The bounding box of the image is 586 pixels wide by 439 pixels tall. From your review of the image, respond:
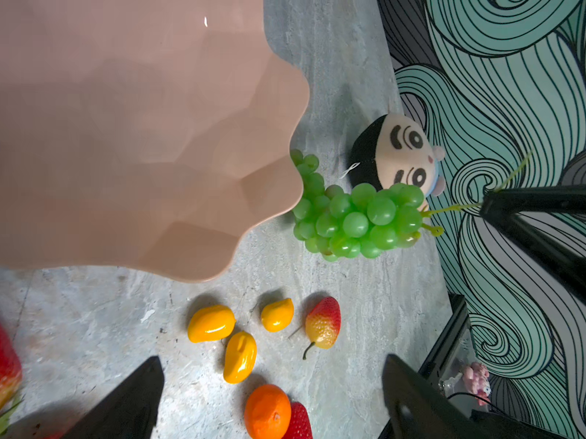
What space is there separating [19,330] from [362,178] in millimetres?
347

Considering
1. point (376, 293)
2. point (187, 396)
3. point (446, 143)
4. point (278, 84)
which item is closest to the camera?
point (187, 396)

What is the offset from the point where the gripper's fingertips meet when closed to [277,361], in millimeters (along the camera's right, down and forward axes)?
(-9, 84, 156)

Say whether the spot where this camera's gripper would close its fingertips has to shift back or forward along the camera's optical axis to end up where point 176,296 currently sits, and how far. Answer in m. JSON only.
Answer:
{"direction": "forward", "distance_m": 0.100}

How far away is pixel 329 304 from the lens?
0.28m

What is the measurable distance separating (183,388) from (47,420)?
8.3 centimetres

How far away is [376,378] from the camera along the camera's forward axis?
0.35m

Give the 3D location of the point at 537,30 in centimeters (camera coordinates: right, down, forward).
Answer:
(37.0, -27.0, 41.3)

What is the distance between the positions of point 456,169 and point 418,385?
22.10 inches

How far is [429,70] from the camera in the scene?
51.6cm

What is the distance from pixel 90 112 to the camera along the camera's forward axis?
6.52 inches

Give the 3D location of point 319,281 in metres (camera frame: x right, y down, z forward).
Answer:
(0.030, 0.071, 0.301)

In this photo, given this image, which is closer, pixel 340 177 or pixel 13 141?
pixel 13 141

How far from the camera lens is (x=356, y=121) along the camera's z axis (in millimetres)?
393

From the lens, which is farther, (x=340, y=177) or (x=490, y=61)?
(x=490, y=61)

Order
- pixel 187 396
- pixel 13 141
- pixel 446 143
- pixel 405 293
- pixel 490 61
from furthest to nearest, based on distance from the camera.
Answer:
pixel 446 143, pixel 490 61, pixel 405 293, pixel 187 396, pixel 13 141

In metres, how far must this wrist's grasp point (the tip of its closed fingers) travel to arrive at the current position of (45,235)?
0.12

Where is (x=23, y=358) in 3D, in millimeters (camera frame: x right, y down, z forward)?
(-162, 78, 133)

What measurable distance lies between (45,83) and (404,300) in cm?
49.0

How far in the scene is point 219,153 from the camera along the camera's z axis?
0.22 meters

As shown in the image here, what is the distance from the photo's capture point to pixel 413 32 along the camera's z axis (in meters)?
0.51

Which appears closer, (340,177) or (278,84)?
(278,84)

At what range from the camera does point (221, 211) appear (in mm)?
193

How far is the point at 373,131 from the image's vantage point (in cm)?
32.7

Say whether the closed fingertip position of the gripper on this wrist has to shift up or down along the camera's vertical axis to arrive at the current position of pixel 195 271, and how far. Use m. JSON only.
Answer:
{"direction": "up", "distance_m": 0.022}

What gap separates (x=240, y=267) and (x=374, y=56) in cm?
42.7

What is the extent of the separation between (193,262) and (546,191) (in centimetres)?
20.9
